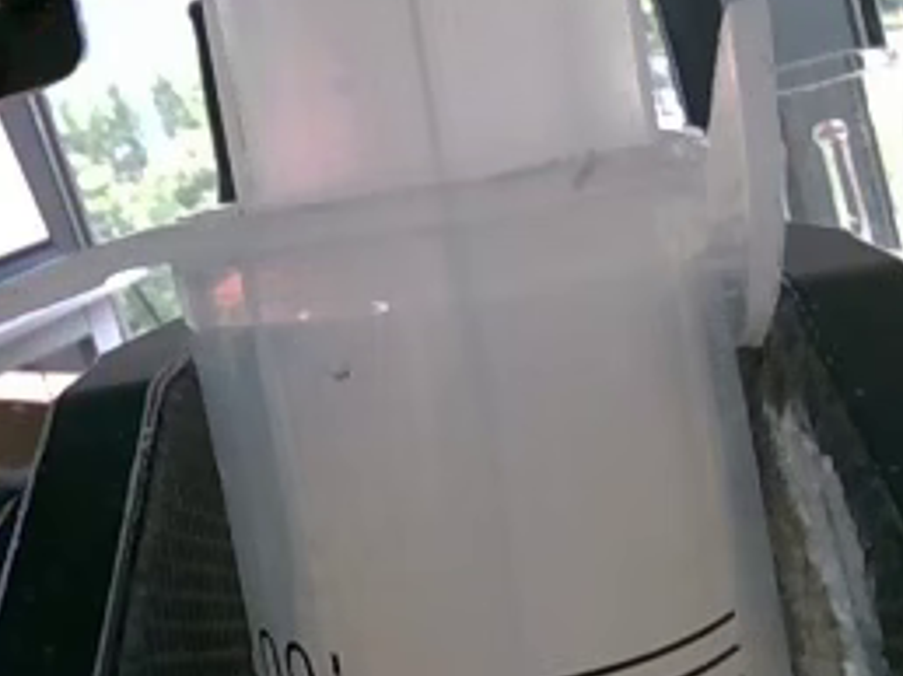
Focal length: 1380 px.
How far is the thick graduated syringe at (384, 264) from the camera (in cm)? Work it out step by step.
Actual size ≈ 3.0 cm
Edge pixels: (188, 289), (705, 224)
Size in pixels = sqrt((705 - 188)^2 + (289 - 224)^2) = 521 px
Distance = focal length * actual size / size in pixels = 1380 * 3.0 / 521 = 7.9 cm
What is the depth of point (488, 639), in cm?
7.8
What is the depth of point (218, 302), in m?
0.08
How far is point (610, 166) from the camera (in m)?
0.08
